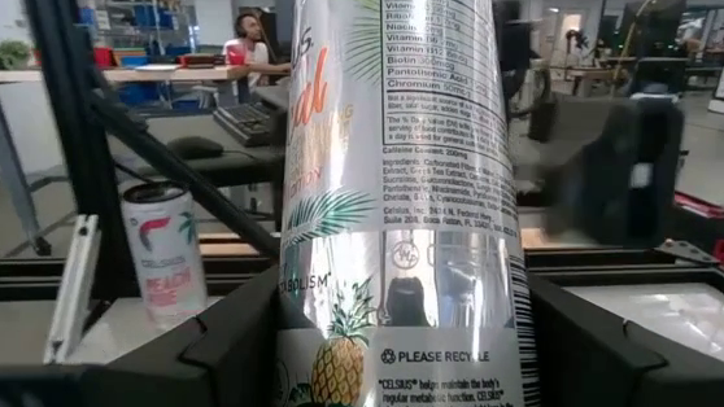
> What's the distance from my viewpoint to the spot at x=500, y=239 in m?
Approximately 0.082 m
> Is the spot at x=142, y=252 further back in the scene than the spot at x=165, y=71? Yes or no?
No
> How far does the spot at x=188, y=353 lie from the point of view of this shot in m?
Approximately 0.061 m
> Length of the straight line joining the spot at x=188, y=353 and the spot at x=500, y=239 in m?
Approximately 0.058 m
